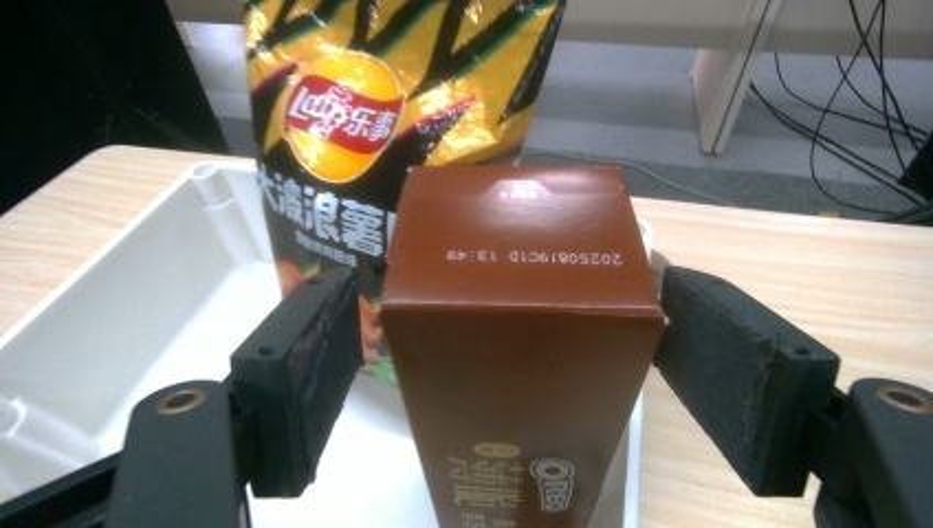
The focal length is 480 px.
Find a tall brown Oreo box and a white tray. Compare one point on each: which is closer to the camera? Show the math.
Tall brown Oreo box: pixel (522, 317), depth ≈ 7.3 cm
White tray: pixel (141, 326), depth ≈ 29.0 cm
Depths: 7.3 < 29.0
Closer: tall brown Oreo box
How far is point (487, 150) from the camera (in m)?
0.173
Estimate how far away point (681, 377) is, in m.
0.091
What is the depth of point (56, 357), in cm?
24.5
